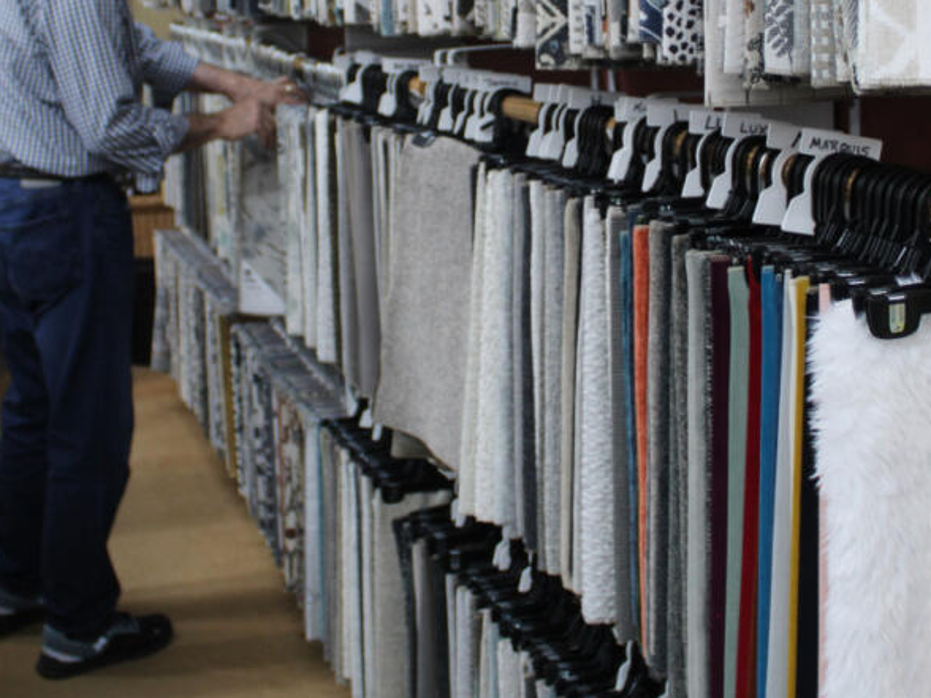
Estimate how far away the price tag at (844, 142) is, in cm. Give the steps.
Edge pixels: (797, 141), (882, 150)
Physical size ≈ 8.9 cm
Size in the image = sqrt((882 - 797)^2 + (150 - 141)^2) = 85 px
Focal length ≈ 1300 px
Depth = focal length * physical size / size in the image = 1300 * 8.9 / 85 = 136.1 cm
